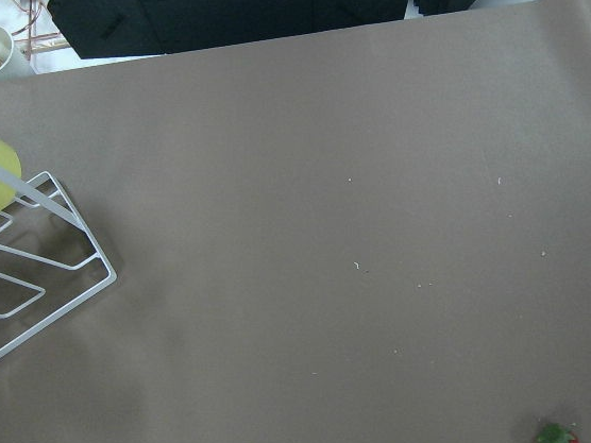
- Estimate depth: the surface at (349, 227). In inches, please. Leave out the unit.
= 18.6
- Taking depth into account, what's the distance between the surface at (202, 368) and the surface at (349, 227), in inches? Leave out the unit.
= 7.3
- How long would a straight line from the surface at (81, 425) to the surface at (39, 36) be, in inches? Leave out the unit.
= 19.7
